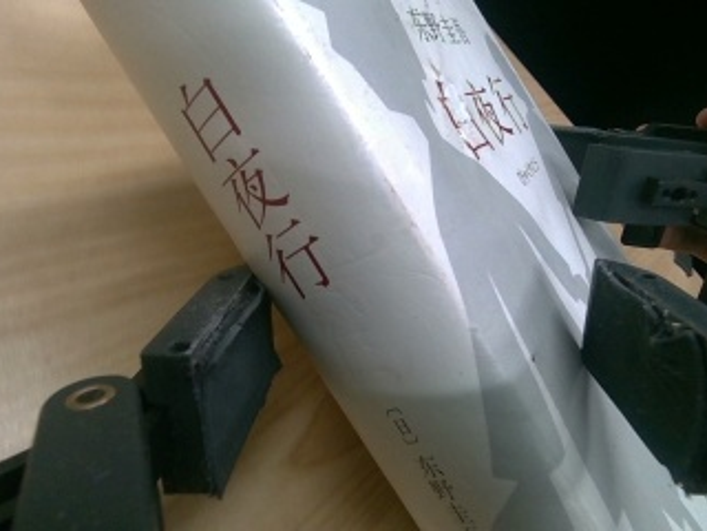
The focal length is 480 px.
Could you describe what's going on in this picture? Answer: A white and grey book with red Chinese characters on its spine and cover is tilted between black gripper fingers. Beneath it is a light brown wood-grain surface, and the top right corner of the view is very dark.
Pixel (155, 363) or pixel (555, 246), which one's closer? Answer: Pixel (155, 363), I think.
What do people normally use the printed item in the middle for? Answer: It is a book, which is normally used for reading.
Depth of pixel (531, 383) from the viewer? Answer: The depth is 8.3 cm.
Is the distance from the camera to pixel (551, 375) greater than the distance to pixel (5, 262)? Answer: no
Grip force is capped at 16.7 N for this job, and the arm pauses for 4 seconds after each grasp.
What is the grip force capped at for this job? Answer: The grip force is capped at 16.7 N.
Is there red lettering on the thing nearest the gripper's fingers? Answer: Yes, there are red characters printed on it.
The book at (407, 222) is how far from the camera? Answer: Close to 7.7 cm.
